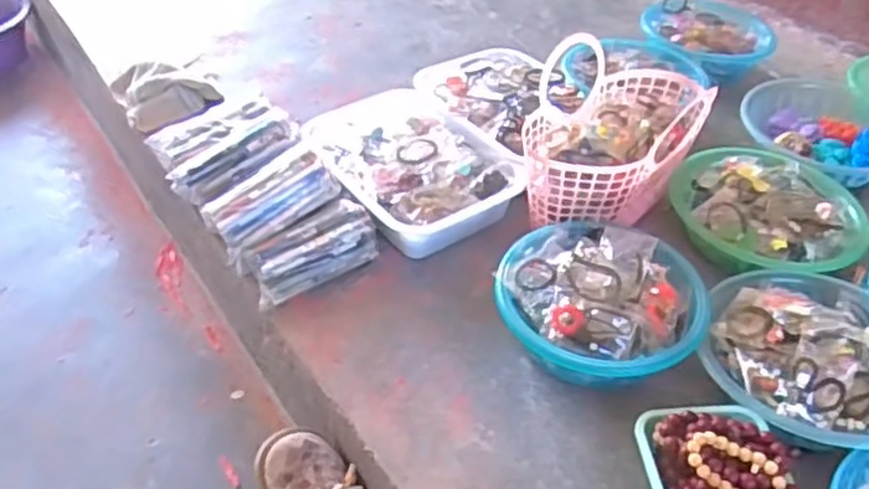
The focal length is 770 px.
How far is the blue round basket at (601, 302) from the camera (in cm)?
85.8
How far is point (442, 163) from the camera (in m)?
1.004
